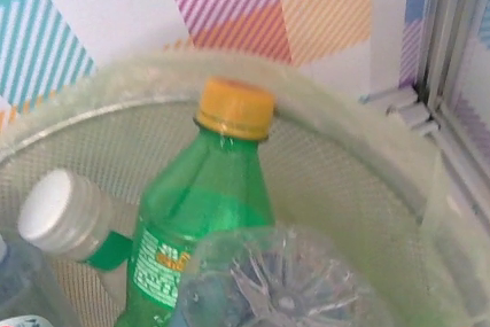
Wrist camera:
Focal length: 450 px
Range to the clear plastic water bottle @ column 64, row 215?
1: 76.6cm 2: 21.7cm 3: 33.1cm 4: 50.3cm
2
